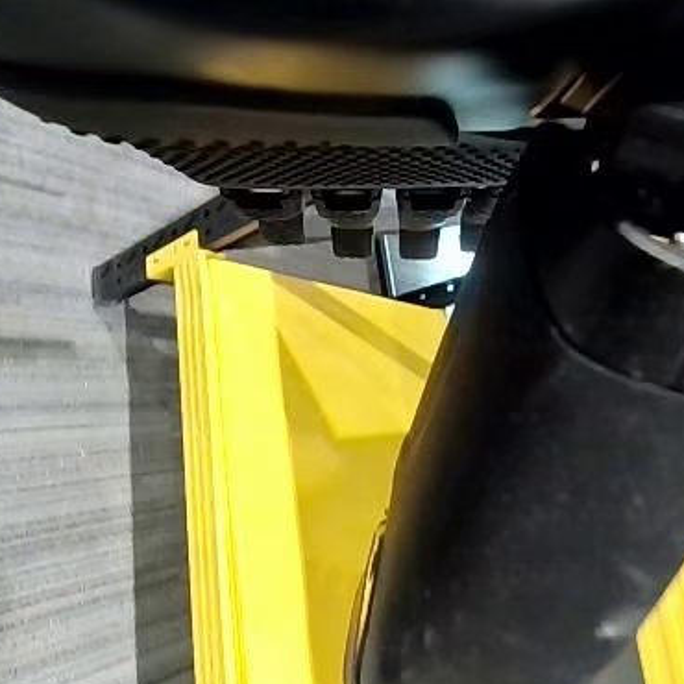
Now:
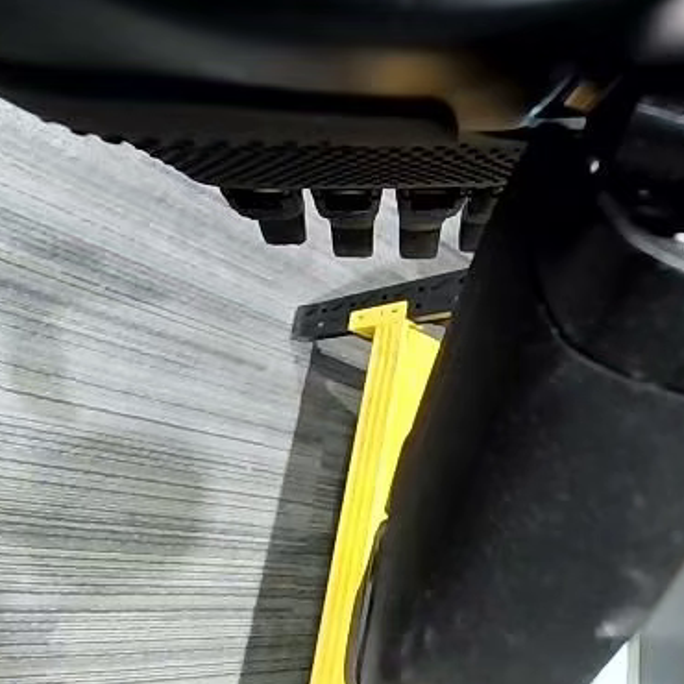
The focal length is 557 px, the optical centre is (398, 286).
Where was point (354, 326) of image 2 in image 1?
[152, 272]
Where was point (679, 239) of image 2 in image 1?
on the gripper
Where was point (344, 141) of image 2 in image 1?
on the gripper
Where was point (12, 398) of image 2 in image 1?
out of view
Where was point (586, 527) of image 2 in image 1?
on the gripper
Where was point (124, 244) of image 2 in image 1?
out of view
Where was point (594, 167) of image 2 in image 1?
on the gripper
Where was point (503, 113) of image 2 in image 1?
on the gripper
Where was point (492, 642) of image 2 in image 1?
on the gripper
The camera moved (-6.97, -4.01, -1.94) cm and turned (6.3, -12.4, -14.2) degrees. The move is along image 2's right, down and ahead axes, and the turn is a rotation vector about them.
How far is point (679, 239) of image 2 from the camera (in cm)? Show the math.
Same point in image 1: it moves with the camera, so can't triangulate
Depth ~ 5.3 cm
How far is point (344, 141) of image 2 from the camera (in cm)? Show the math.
Same point in image 1: it moves with the camera, so can't triangulate
Depth ~ 7.2 cm
